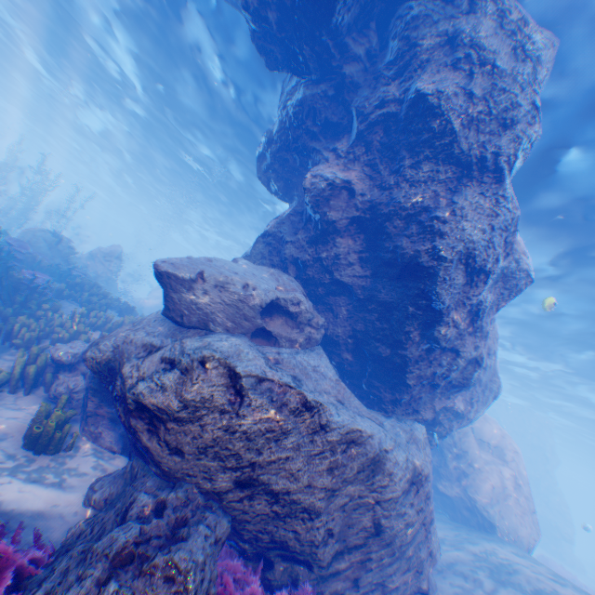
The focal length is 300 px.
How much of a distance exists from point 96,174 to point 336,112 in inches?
1802

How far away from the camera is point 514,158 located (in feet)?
20.5

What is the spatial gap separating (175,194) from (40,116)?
623 inches

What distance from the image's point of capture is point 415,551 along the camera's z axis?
20.5ft

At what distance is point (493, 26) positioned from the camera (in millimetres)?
5973

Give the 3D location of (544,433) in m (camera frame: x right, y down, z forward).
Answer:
(28.70, 15.84, 34.59)

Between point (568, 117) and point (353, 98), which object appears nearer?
point (353, 98)

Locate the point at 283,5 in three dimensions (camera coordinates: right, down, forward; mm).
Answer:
(-314, -6369, 6480)

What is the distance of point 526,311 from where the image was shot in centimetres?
1741

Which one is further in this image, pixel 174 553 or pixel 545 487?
pixel 545 487

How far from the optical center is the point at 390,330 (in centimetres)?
719

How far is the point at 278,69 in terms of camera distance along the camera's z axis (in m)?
7.90

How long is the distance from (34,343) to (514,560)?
50.6 feet

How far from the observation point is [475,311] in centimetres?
704

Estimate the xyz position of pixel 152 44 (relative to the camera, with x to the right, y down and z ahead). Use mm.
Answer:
(-6480, -11356, 13336)

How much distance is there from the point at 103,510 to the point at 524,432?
4440 centimetres

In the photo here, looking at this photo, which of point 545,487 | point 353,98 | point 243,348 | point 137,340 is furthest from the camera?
point 545,487

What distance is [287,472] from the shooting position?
4.33 m

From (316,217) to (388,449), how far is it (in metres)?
5.41

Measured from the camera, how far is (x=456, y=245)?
235 inches

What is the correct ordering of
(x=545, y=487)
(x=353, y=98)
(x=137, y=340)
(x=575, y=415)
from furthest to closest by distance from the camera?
1. (x=545, y=487)
2. (x=575, y=415)
3. (x=353, y=98)
4. (x=137, y=340)

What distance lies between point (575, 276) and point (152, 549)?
17214mm
